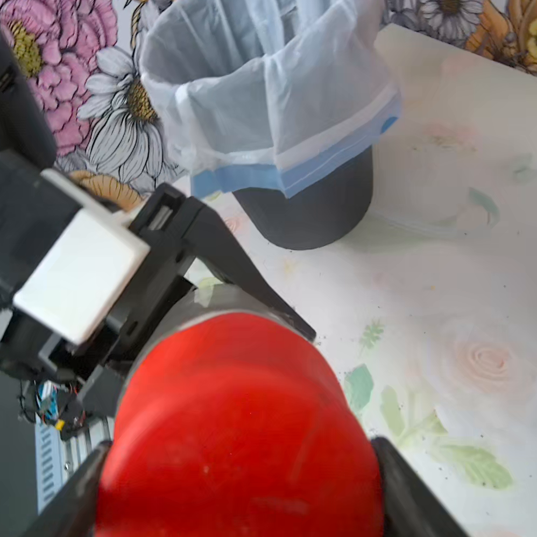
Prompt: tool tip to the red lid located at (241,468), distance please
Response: 1.1 inches

